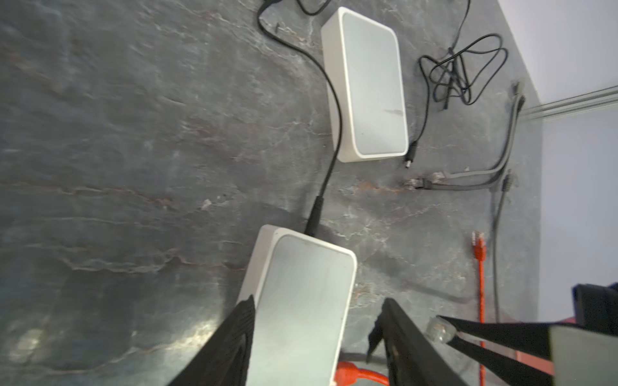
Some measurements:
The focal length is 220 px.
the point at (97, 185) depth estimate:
9.8 cm.
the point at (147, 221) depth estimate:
10.7 cm.
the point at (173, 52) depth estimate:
11.6 cm.
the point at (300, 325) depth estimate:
12.8 cm.
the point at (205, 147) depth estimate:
12.3 cm.
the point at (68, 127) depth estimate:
9.3 cm.
